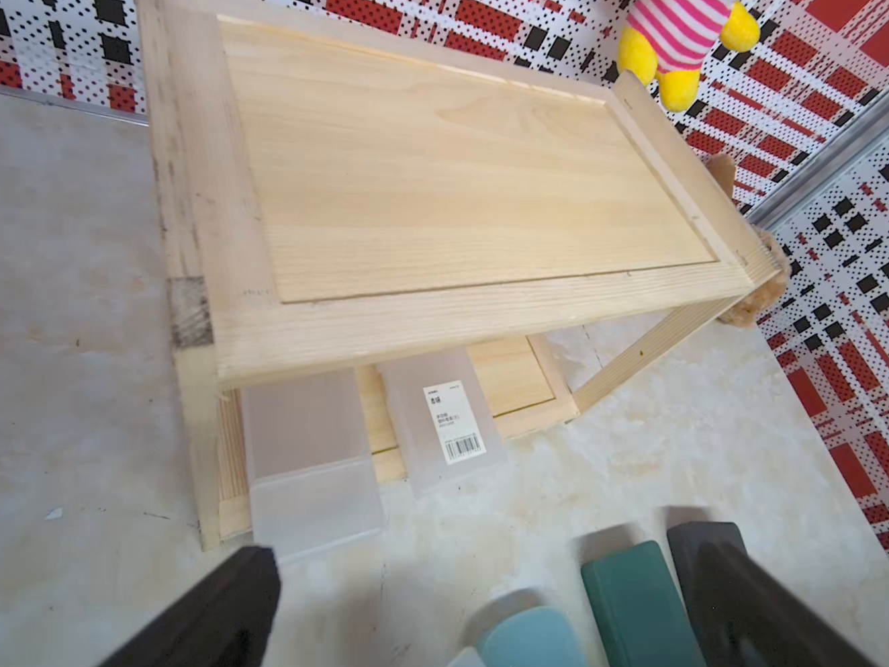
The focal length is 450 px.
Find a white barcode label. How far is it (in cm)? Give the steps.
Location: (447, 397)
Edge pixels: (443, 384), (466, 458)
Size in the image = sqrt((466 - 443)^2 + (458 - 384)^2) = 77 px
Physical size: about 5.4 cm
Distance = focal length * physical size / size in the image = 450 * 5.4 / 77 = 31.6 cm
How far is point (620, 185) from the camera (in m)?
0.280
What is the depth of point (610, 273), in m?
0.227
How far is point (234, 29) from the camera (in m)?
0.193
